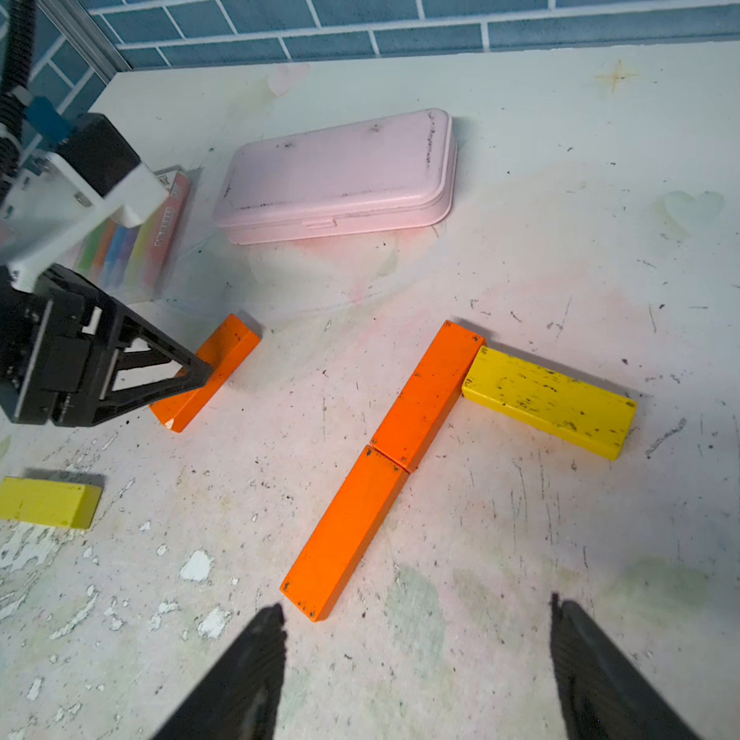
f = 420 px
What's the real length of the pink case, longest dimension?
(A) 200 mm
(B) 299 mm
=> A
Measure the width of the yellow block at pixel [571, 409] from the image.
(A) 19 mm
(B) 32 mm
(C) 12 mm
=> B
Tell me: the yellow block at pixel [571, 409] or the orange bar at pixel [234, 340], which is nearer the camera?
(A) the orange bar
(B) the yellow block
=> B
